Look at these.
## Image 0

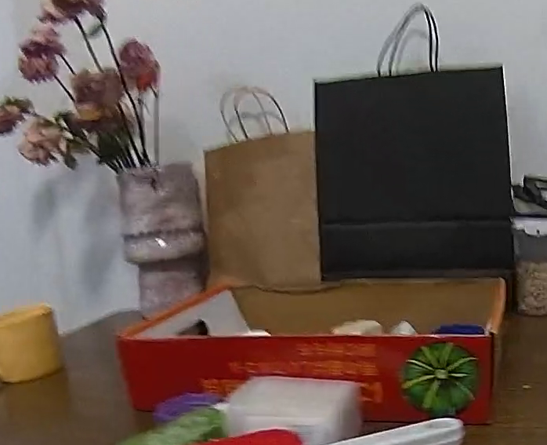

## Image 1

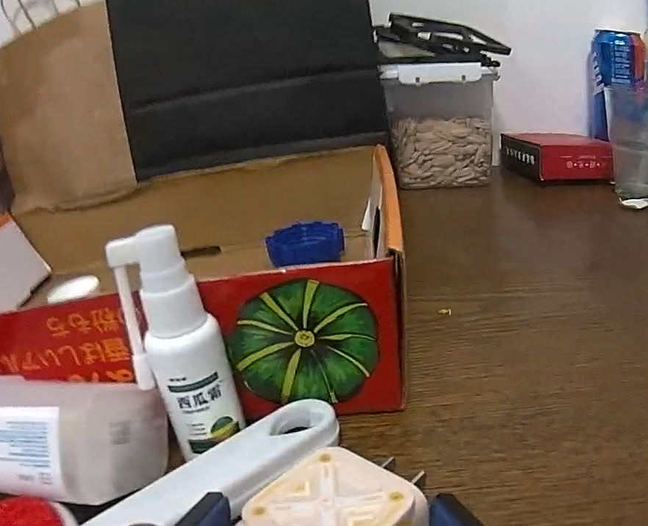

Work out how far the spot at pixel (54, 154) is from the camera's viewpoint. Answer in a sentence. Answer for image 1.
The camera is 57.6 cm from the spot at pixel (54, 154).
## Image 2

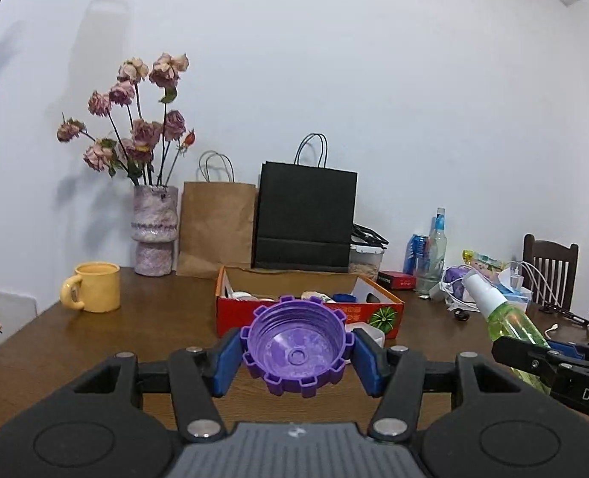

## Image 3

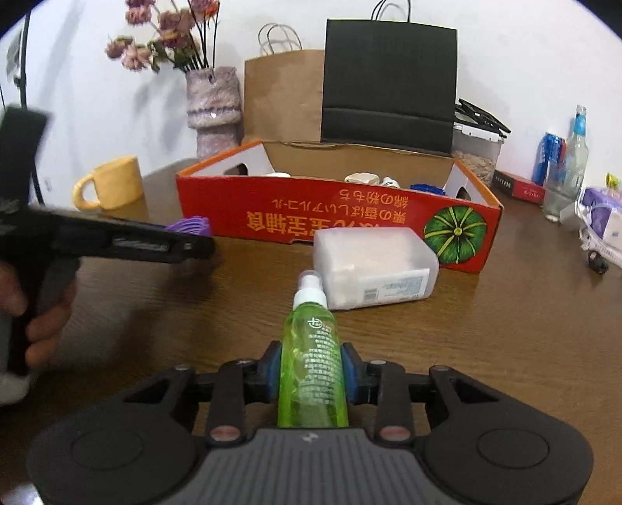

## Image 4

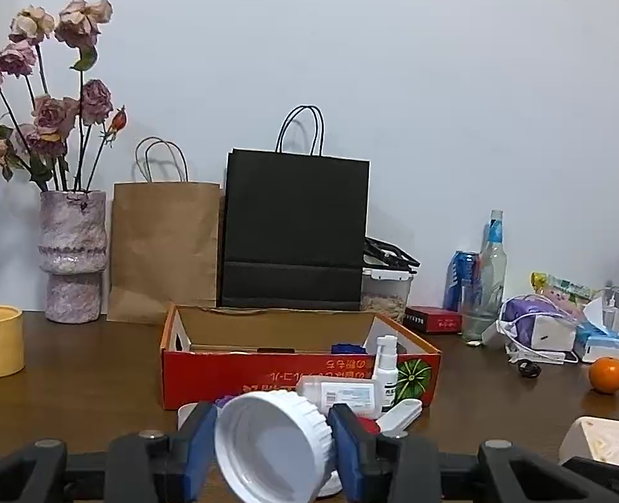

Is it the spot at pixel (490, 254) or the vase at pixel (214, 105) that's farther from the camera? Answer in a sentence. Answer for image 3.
The vase at pixel (214, 105), it's more distant.
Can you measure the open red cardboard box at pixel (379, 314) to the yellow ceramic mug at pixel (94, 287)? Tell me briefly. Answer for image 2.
Around 51.8 cm.
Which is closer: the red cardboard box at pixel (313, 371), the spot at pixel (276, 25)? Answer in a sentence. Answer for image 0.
It looks like the red cardboard box at pixel (313, 371) is nearer.
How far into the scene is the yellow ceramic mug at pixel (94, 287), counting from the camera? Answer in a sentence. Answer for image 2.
I'd estimate 49.5 cm.
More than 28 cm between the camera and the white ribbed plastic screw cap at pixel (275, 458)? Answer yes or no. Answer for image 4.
No
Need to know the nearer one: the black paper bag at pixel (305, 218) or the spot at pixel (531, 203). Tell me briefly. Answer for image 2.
Should be the black paper bag at pixel (305, 218).
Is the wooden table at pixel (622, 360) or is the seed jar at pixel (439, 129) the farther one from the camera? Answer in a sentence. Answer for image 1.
The seed jar is farther.
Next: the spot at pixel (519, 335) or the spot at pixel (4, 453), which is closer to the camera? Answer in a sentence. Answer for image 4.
The spot at pixel (4, 453) sits closer.
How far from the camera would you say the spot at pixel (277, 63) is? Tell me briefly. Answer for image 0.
Close to 90.9 cm.
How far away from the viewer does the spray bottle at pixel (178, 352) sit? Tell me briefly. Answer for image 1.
18.2 cm.
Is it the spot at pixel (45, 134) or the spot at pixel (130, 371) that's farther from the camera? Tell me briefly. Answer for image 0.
Farther: the spot at pixel (45, 134)
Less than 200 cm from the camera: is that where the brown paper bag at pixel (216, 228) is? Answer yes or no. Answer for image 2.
Yes
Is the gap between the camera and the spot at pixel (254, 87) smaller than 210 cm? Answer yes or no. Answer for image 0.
Yes
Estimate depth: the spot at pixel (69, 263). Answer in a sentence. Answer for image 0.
I'd say 113.3 cm.
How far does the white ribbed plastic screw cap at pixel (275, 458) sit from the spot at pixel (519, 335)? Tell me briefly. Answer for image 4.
Roughly 78.5 cm in a straight line.
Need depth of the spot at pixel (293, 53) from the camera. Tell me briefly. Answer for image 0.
89.7 cm from the camera.
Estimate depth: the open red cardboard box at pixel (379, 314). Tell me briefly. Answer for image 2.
About 53.2 cm from the camera.
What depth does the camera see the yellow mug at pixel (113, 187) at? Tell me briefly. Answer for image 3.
Roughly 39.6 cm.
